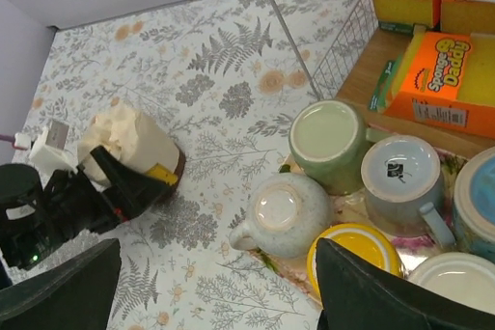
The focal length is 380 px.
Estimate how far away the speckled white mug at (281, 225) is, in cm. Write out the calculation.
Actual size ~ 9.1 cm
Opposite edges: (266, 252), (309, 178)
Size in pixels = sqrt((309 - 266)**2 + (252 - 178)**2) = 86 px
Distance from the camera = focal length * actual size / size in pixels = 380 * 9.1 / 86 = 40.2 cm
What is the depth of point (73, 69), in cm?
82.0
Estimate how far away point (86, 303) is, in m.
0.112
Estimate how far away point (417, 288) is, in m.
0.093
